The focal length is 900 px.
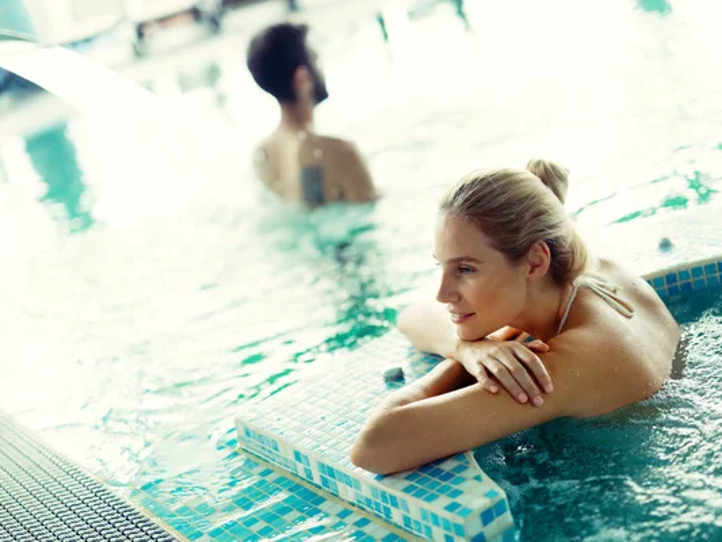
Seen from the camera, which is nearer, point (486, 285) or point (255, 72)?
point (486, 285)

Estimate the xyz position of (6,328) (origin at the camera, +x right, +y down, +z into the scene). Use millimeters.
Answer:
(-2312, 375, 5916)

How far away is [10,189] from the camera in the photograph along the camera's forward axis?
10.9 metres

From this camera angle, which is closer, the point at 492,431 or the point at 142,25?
the point at 492,431

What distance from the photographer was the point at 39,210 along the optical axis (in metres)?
9.47

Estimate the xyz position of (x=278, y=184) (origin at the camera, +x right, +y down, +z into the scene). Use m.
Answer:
(-0.59, -0.61, 6.43)

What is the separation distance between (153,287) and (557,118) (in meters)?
4.24

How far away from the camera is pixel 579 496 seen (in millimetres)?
2575

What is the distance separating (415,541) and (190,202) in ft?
19.5

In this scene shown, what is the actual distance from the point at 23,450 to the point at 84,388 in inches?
29.8

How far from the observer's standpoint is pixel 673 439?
106 inches

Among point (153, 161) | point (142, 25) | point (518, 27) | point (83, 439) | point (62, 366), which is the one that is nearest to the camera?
point (83, 439)

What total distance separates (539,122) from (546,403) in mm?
6090

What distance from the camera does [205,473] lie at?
3434 millimetres

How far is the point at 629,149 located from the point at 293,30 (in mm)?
2826

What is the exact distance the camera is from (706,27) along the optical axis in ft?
33.6

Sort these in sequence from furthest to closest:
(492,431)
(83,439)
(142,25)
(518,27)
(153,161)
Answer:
1. (142,25)
2. (518,27)
3. (153,161)
4. (83,439)
5. (492,431)

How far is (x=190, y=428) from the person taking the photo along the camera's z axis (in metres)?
3.92

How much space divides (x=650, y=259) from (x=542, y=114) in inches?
195

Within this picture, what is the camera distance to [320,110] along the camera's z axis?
36.5 feet

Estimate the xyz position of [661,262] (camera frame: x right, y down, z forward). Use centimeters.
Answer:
(130, -4, 386)

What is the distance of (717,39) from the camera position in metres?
9.56

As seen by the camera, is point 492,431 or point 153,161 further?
point 153,161
